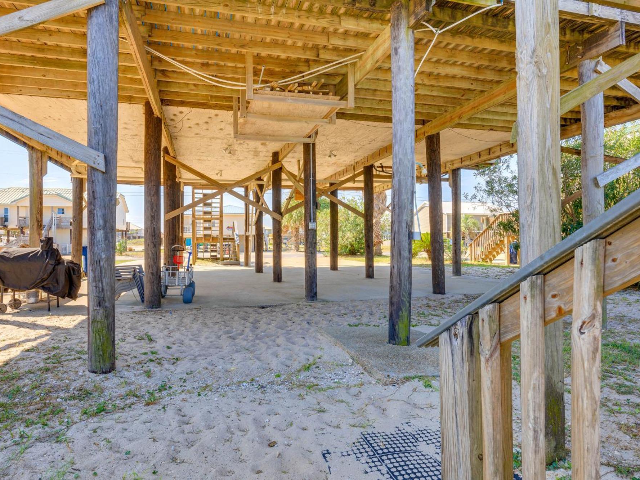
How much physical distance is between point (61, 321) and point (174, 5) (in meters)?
4.59

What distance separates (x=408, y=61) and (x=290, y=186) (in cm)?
1258

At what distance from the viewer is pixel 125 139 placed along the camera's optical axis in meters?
9.31

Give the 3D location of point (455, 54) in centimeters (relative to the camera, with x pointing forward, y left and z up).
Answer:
(575, -197, 271)

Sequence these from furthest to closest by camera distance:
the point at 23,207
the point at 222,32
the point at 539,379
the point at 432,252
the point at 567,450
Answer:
the point at 23,207 → the point at 432,252 → the point at 222,32 → the point at 567,450 → the point at 539,379

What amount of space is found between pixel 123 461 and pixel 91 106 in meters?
3.01

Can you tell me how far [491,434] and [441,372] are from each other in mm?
251

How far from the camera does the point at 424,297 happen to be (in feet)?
26.1

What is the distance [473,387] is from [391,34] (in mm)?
4046

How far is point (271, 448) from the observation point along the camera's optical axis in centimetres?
230

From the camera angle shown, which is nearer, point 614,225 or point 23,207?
point 614,225

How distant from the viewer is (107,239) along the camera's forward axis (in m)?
3.52

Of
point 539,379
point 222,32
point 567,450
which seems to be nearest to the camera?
point 539,379

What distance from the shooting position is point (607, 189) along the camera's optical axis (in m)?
9.62

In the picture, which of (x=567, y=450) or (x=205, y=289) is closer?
(x=567, y=450)

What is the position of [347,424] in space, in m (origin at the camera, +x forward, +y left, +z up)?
(2.61, -0.18, -1.24)

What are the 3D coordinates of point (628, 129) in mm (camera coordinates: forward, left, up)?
(12652, -9744, 3508)

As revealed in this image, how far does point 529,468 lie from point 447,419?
0.30 m

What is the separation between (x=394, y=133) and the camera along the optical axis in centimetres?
422

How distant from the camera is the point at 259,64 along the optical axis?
19.0ft

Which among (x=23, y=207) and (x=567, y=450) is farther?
(x=23, y=207)

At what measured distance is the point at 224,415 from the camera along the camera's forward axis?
272 centimetres

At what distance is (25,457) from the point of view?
83.3 inches
